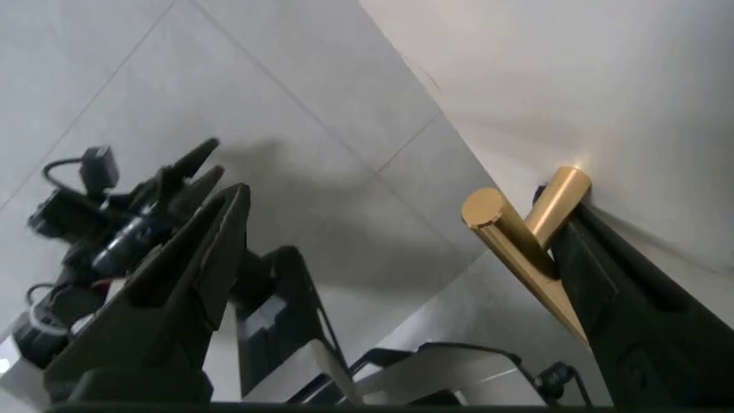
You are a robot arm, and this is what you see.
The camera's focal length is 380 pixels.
(1) depth from camera for the surface at 337,68
Measure in cm.
Solution: Around 56.8 centimetres.
(2) Ranking the surface at 400,365 and the surface at 377,38 by distance from the camera, which comes out farther?
Solution: The surface at 400,365.
(3) What's the depth of the surface at 483,279 in this frame? Measure in cm.
Solution: Around 95.1 centimetres.
(4) What's the camera's distance to the surface at 192,131? Measure in cm.
Solution: Around 57.0 centimetres.
